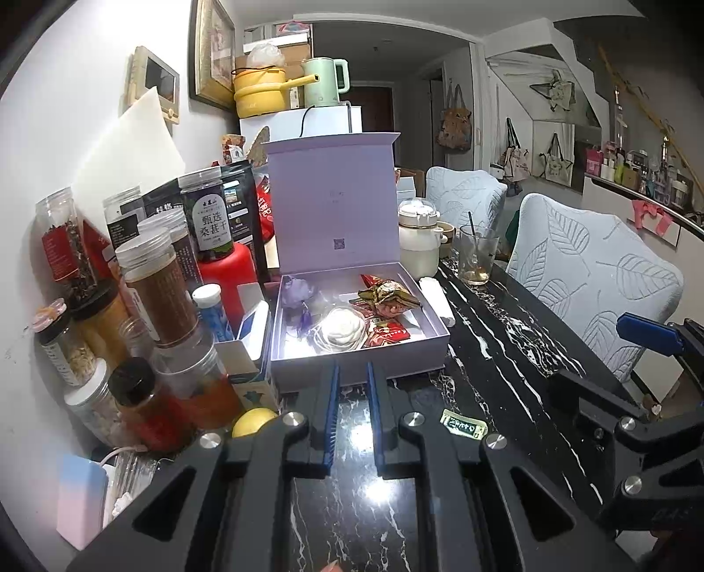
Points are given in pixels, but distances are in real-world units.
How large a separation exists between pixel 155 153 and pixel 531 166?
8.331 feet

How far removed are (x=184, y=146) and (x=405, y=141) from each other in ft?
11.31

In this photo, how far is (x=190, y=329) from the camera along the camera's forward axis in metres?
0.23

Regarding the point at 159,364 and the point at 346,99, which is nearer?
the point at 159,364

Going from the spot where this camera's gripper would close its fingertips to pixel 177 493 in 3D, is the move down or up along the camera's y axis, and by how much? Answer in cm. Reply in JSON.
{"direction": "down", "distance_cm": 1.7}

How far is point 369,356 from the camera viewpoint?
0.31 m

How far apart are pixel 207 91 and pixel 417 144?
3084 mm

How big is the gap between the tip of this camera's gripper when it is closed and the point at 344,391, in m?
0.20

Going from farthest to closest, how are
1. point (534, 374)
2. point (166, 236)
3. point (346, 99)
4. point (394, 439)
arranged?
point (346, 99), point (534, 374), point (166, 236), point (394, 439)

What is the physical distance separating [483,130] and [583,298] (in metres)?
1.80

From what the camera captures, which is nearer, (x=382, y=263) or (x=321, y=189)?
(x=321, y=189)

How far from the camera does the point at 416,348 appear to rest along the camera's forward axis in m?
0.31

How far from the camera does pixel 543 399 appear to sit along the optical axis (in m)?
0.27

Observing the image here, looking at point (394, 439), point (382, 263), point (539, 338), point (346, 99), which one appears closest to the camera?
point (394, 439)

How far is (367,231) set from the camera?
1.528 feet

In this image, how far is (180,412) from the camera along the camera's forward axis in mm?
237

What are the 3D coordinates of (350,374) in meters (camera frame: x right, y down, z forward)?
(-0.001, 0.093, 0.316)

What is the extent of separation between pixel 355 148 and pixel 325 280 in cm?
24.1

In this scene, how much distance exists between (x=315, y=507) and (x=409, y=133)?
12.639ft

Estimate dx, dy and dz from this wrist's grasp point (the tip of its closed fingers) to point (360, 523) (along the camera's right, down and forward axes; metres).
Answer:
(0.009, 0.167, 0.048)

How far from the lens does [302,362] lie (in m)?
0.30

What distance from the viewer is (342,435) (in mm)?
265

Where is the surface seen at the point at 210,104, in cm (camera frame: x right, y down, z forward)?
(-50.1, -69.3, 68.7)

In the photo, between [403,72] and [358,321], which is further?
[403,72]

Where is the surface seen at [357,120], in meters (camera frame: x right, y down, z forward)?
(0.030, -0.730, 0.944)

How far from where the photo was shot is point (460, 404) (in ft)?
0.94

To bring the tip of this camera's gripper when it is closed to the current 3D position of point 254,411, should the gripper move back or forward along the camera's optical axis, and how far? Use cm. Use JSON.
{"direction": "forward", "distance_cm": 10.9}
